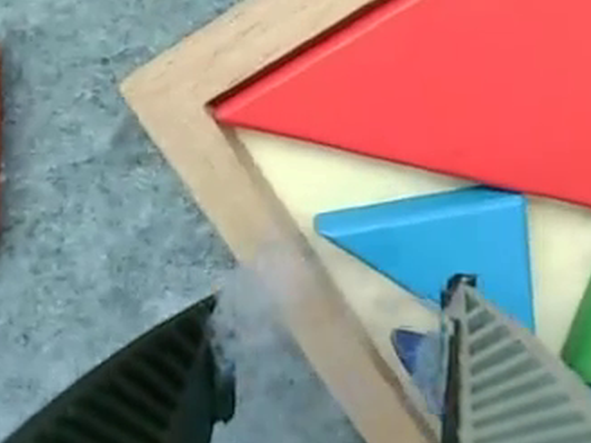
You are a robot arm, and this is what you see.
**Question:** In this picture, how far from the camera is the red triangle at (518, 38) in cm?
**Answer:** about 12.0 centimeters

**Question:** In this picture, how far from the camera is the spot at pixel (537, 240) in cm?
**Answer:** about 14.1 centimeters

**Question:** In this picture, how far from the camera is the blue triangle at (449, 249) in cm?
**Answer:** about 13.5 centimeters

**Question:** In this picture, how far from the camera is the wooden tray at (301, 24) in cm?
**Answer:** about 12.1 centimeters

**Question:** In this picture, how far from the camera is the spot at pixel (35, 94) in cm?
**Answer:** about 13.5 centimeters

